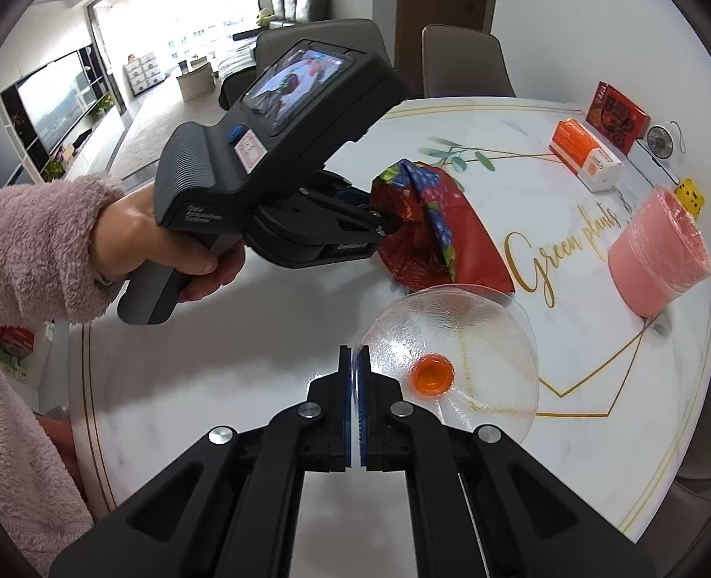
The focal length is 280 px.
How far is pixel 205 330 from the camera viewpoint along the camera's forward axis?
234mm

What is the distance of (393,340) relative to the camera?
0.476 feet

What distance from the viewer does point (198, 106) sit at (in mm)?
2131

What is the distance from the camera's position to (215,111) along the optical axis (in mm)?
1986

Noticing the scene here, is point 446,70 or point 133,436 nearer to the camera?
point 133,436

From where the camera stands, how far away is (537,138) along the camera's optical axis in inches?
16.25

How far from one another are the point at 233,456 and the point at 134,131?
375.8 centimetres

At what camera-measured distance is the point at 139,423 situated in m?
0.184

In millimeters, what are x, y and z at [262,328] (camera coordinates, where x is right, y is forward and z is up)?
(-81, 236, -35)

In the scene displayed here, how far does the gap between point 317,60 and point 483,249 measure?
190mm

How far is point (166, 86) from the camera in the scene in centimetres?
293.3

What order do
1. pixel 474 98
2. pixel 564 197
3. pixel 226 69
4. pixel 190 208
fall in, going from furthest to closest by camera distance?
pixel 226 69 → pixel 474 98 → pixel 564 197 → pixel 190 208

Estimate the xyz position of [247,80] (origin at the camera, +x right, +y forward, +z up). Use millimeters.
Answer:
(-790, 1534, 1527)

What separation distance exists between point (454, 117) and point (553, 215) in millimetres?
261

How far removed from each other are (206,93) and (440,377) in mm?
3643

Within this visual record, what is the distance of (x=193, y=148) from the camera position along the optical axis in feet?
0.336

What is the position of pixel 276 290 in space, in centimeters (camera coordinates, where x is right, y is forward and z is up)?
(-7.3, 25.4, -0.1)

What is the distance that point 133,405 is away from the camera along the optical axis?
192mm

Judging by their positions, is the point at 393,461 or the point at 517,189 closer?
the point at 393,461

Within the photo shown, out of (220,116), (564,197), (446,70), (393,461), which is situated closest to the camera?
(393,461)

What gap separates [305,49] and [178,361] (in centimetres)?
26.4

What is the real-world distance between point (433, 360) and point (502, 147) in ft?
1.369
